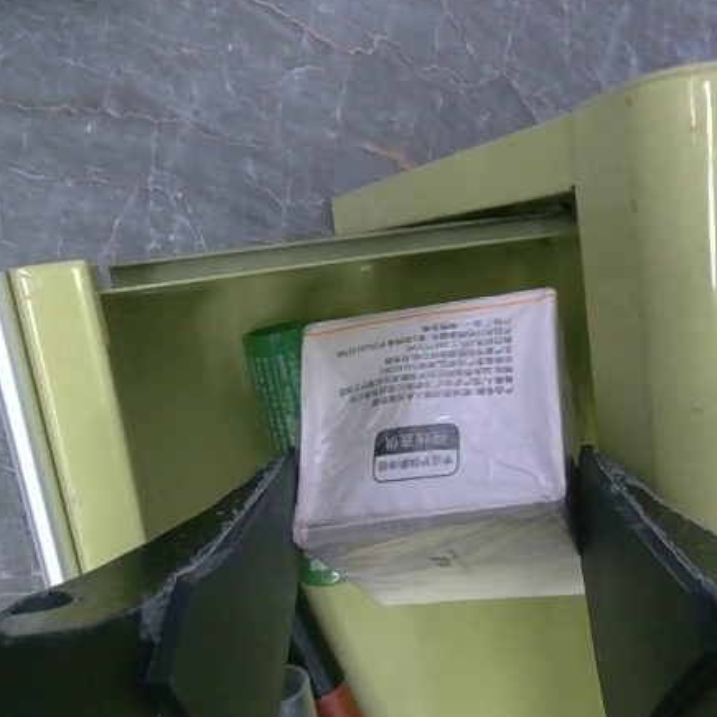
### I want to know the distance between the gripper fingertips and the white box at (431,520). Give it in centimetres.
2.8

